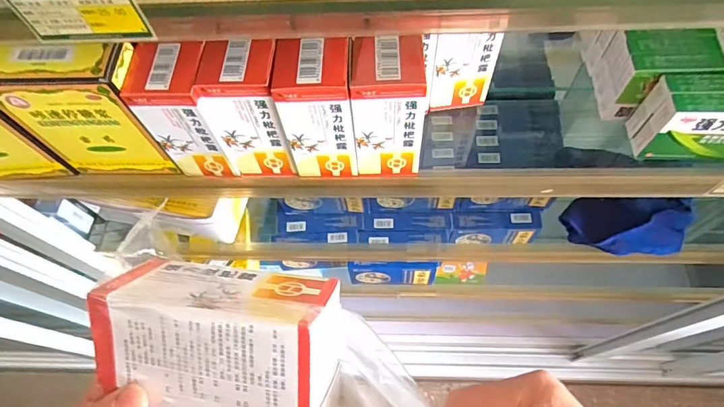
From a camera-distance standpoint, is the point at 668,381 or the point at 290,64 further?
the point at 668,381

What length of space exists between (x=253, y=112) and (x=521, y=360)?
1.121 metres

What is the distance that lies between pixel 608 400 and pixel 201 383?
132.5 centimetres

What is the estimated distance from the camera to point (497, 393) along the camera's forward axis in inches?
8.86

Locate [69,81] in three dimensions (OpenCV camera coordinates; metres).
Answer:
(-0.221, -0.093, 0.339)

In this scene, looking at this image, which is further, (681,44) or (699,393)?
(699,393)

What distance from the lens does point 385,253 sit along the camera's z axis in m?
0.731

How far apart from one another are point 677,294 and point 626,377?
0.494m

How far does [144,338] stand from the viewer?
24.2cm

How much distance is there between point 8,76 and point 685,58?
0.546 m

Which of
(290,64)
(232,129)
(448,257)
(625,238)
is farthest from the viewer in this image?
(448,257)

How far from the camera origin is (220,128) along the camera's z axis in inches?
14.94

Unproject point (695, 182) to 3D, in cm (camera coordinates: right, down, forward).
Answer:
(31.3, -1.9, 41.9)

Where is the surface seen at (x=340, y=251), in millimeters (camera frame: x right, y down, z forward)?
(-35, 79, 736)

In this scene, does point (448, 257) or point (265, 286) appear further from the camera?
point (448, 257)

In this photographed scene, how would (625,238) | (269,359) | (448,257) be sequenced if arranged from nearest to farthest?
(269,359) → (625,238) → (448,257)

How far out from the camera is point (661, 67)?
1.258 feet

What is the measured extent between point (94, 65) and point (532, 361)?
3.992 ft

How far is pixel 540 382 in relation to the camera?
0.741 feet

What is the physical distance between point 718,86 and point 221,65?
0.408 m

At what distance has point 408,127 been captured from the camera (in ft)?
1.201

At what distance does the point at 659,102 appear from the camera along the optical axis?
0.387 metres

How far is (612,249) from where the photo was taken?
57.7 cm
